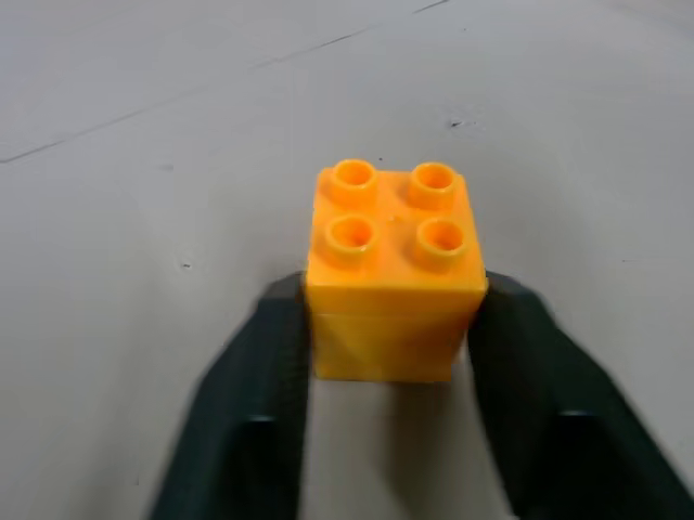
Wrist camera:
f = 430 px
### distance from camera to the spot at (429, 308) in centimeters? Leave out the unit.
8.1

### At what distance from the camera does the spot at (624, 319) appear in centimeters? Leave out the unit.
10.9

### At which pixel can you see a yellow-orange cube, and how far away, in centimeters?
(393, 277), 7.8 cm

